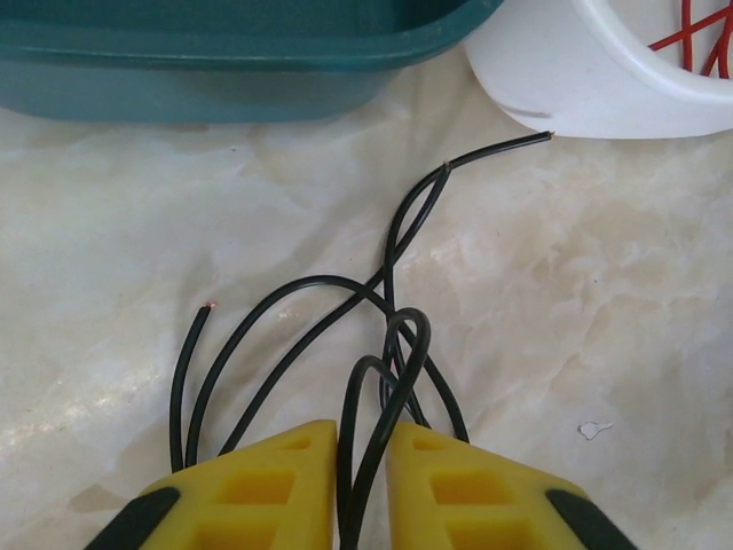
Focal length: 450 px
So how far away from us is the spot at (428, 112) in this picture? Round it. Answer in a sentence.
It's roughly 17 cm from the lens.
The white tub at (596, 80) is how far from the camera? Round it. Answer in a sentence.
I'd estimate 12 cm.
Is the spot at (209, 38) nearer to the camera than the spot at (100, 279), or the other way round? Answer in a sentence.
The spot at (209, 38) is closest.
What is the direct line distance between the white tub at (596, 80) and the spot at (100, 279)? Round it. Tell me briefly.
15 cm or so.
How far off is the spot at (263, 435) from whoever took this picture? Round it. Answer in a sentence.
Its depth is about 14 cm.
